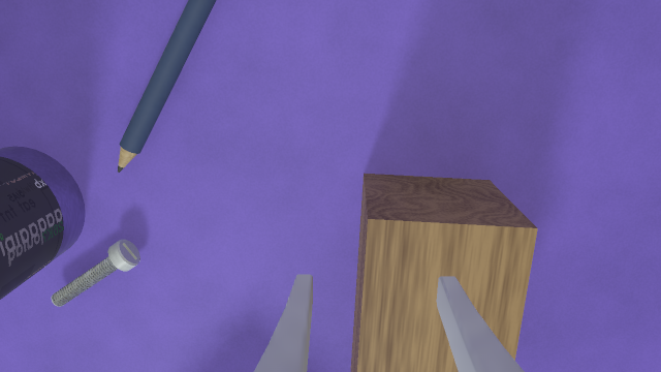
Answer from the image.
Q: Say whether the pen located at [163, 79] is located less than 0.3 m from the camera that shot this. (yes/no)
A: yes
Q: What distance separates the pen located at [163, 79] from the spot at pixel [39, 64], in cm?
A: ~4.7 cm
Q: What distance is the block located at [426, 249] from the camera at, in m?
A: ~0.137 m
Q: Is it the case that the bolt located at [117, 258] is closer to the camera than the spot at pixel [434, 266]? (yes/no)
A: no
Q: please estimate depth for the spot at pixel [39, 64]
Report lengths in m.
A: ~0.176 m
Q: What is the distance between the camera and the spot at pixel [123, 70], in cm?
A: ~17.5 cm
